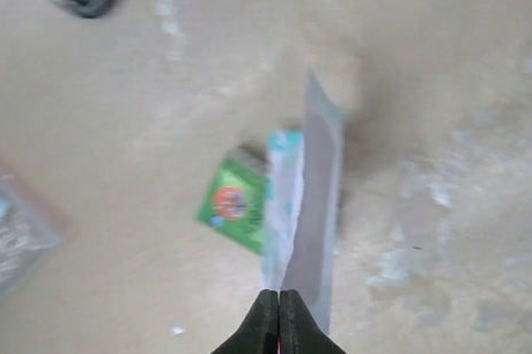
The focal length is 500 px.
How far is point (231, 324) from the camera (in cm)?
27.3
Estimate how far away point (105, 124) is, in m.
0.24
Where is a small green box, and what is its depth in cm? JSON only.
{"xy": [233, 208], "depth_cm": 22.1}
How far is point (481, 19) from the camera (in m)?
0.18
